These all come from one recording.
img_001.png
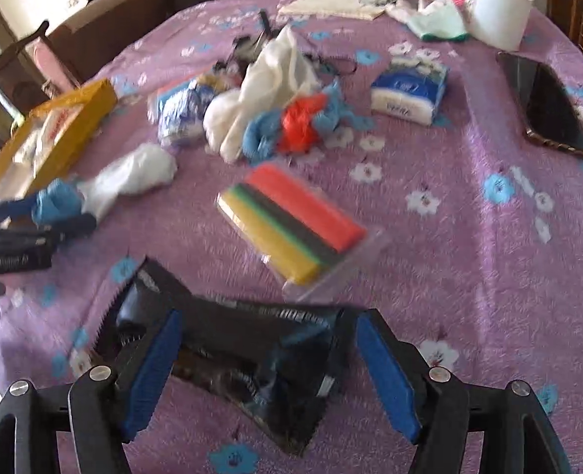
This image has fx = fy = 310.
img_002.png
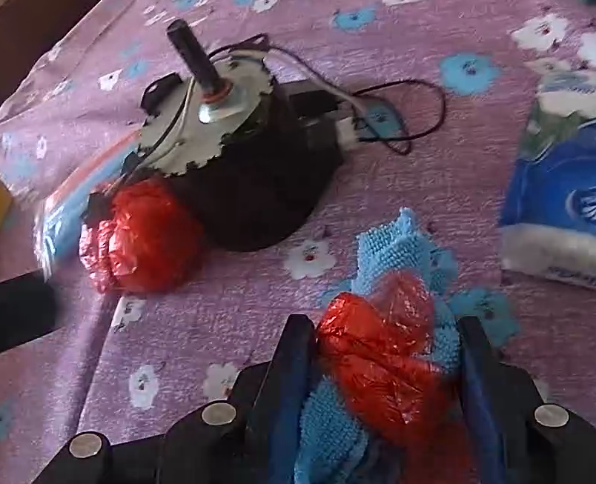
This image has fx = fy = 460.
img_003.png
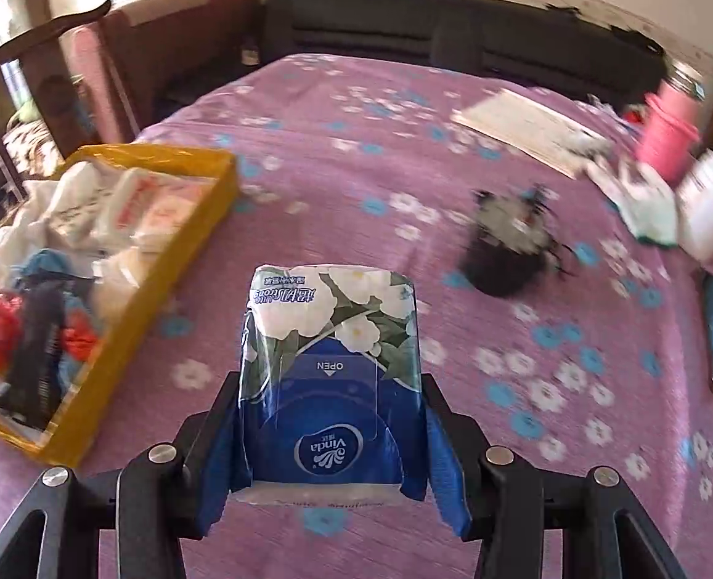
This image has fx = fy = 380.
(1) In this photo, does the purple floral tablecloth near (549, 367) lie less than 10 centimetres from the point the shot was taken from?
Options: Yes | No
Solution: No
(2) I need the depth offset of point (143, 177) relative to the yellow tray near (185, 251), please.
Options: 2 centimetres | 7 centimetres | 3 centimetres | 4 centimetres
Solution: 4 centimetres
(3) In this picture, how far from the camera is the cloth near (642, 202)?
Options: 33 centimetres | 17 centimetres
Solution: 33 centimetres
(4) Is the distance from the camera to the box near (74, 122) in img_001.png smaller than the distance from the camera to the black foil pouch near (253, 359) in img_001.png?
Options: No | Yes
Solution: No
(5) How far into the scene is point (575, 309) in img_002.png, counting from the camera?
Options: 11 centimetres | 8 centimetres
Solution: 11 centimetres
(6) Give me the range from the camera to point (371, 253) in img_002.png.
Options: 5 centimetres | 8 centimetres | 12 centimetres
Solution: 12 centimetres
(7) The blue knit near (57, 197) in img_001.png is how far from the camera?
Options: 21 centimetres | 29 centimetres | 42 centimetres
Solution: 21 centimetres
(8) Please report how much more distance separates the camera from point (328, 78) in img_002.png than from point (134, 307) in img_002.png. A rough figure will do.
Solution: 3 centimetres
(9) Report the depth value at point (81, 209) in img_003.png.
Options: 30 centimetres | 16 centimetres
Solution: 30 centimetres
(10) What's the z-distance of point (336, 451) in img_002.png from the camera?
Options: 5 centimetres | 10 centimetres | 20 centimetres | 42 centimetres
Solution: 10 centimetres
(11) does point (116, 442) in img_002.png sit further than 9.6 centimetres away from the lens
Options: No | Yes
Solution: Yes
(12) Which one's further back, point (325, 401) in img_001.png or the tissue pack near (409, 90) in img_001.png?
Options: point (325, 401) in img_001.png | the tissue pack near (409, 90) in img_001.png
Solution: the tissue pack near (409, 90) in img_001.png
